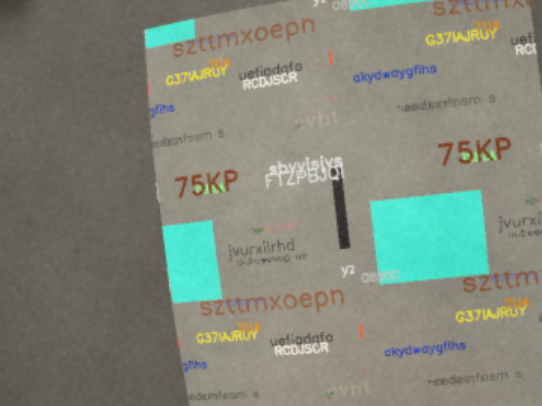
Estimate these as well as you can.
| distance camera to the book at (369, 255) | 10.2 inches |
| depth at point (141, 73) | 11.8 inches |
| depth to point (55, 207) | 12.4 inches |
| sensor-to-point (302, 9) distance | 10.4 inches |
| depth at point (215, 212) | 10.9 inches |
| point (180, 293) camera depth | 11.2 inches |
